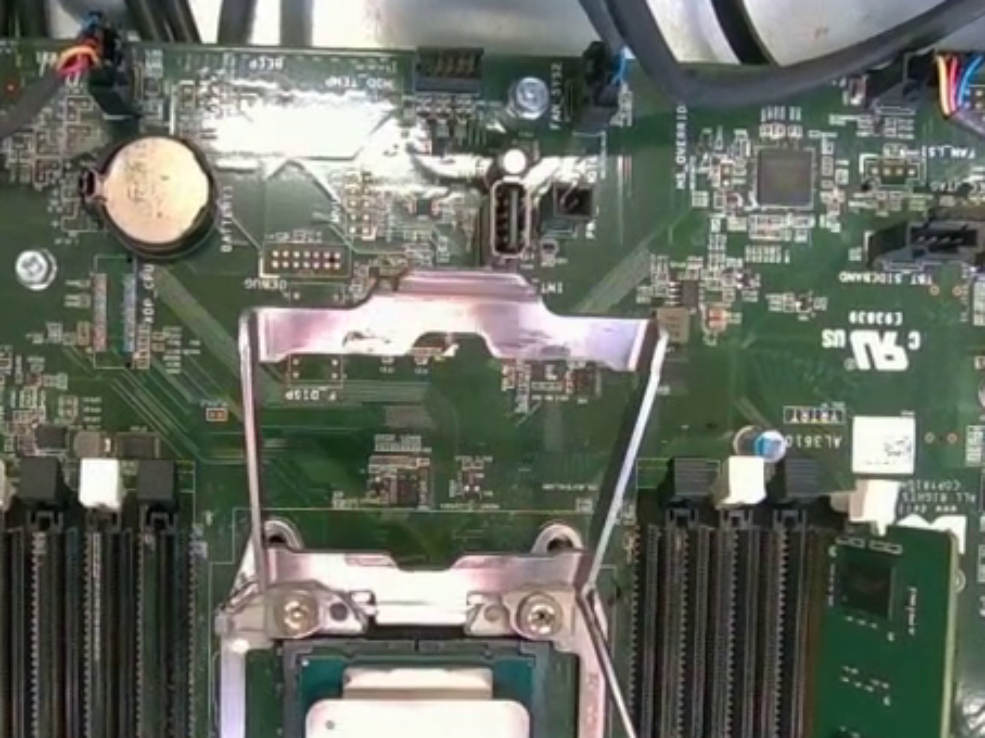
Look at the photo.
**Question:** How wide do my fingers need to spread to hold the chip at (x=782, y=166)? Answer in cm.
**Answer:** Around 1.1 cm across.

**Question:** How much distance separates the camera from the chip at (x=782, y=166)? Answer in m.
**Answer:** It's 0.170 m away.

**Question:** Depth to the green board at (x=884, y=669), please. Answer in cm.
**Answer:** Close to 15.0 cm.

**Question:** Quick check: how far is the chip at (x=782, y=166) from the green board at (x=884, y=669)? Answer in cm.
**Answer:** Somewhere around 9.8 cm.

